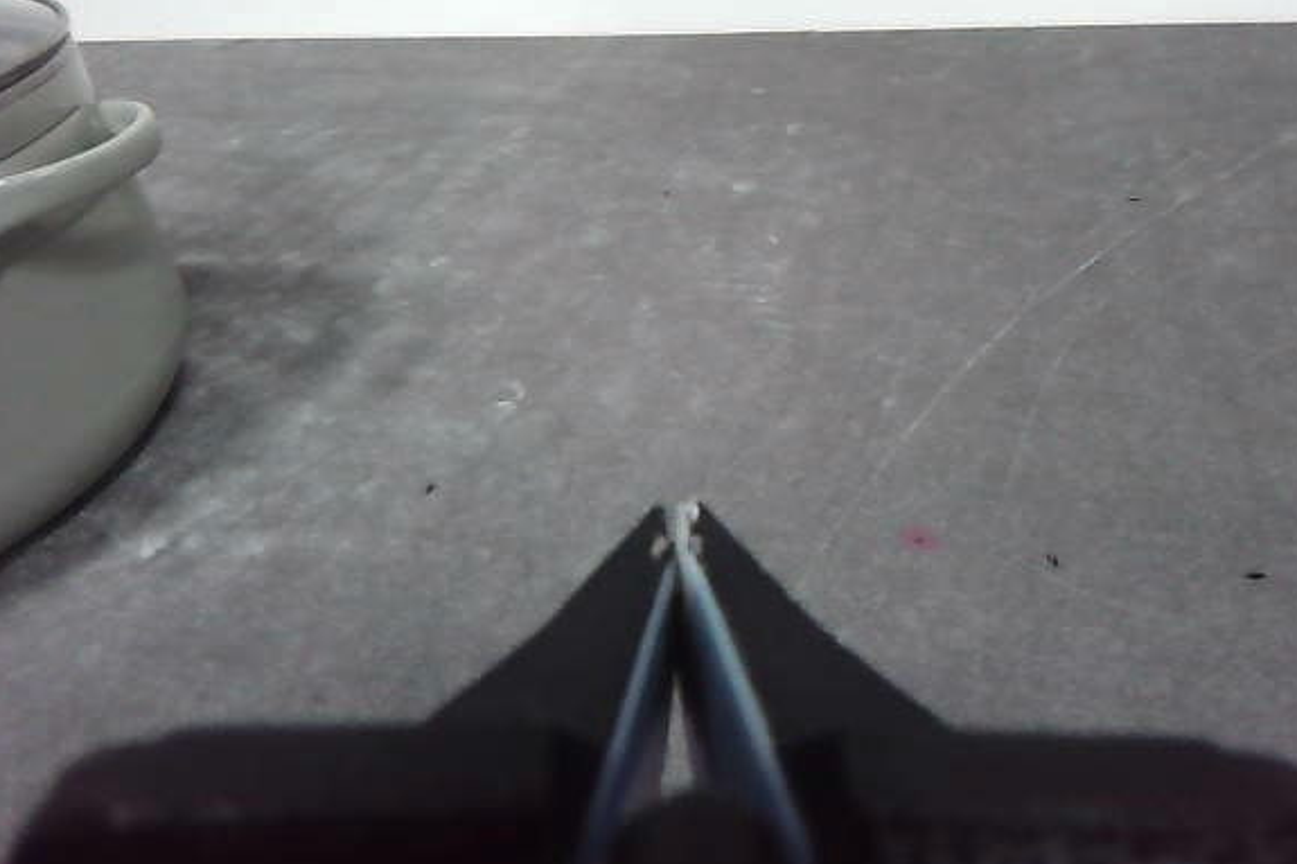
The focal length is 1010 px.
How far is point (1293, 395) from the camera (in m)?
0.344
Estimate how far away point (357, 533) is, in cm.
32.3
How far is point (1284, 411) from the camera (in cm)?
33.8
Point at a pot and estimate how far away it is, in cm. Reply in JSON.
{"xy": [30, 294], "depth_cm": 29.4}
